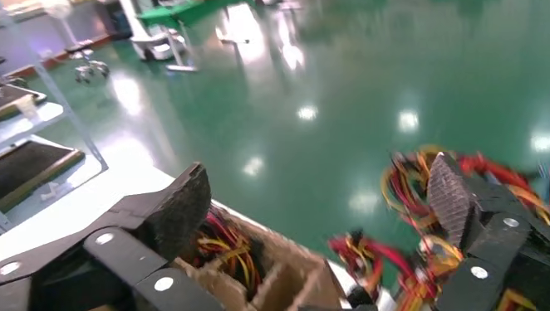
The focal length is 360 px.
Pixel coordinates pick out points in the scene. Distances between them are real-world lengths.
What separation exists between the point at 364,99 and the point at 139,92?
222.4 centimetres

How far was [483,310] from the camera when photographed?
0.068 meters

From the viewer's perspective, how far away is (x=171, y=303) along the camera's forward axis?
7.3cm

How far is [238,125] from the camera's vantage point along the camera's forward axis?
259.7 centimetres

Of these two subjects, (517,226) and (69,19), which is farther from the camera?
(69,19)

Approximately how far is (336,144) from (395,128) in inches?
14.34

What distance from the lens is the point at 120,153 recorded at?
2.688m

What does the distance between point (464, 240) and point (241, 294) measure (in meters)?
0.399

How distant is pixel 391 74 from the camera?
8.717 ft

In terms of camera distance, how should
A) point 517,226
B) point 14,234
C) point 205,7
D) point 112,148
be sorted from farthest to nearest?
point 205,7
point 112,148
point 14,234
point 517,226

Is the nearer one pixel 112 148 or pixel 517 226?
pixel 517 226

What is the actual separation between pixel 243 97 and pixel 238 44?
1.344m

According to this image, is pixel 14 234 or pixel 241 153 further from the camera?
pixel 241 153

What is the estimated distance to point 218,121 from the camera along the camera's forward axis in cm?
271.4

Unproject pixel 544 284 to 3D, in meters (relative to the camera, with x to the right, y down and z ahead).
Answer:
(0.069, 0.033, 0.090)

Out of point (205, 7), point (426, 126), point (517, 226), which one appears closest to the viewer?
point (517, 226)

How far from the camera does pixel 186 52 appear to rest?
4.195m

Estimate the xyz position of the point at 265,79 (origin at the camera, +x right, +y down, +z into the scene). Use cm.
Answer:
(-7.8, -65.7, 309.5)

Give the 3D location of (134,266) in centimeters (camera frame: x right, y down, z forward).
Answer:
(-3.2, 2.5, 8.5)

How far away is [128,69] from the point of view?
420.1 cm

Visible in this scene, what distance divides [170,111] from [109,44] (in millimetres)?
2628

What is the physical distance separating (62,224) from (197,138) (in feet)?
5.078

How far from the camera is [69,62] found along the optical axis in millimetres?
4685
